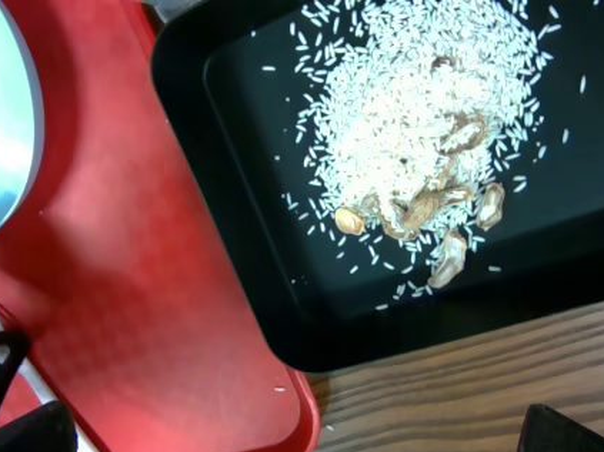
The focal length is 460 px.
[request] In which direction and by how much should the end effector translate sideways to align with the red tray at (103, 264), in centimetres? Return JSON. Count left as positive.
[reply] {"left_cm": 12.5}
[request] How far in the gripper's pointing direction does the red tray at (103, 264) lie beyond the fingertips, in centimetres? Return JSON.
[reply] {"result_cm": 19.4}
